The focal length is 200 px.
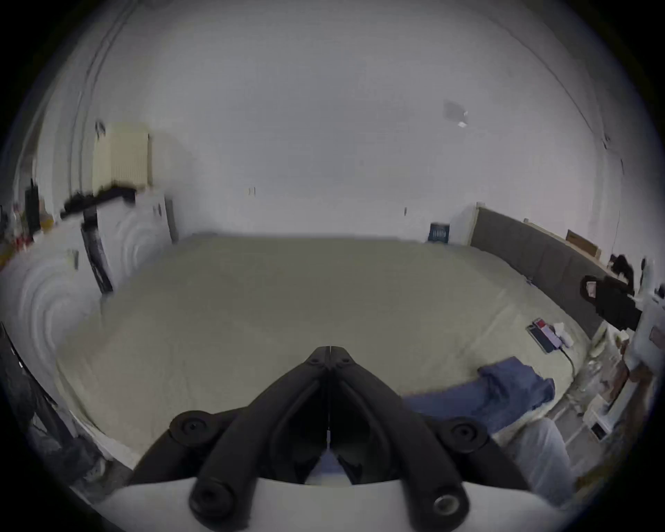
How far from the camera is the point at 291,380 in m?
0.07

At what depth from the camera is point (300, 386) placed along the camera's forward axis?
0.237 feet
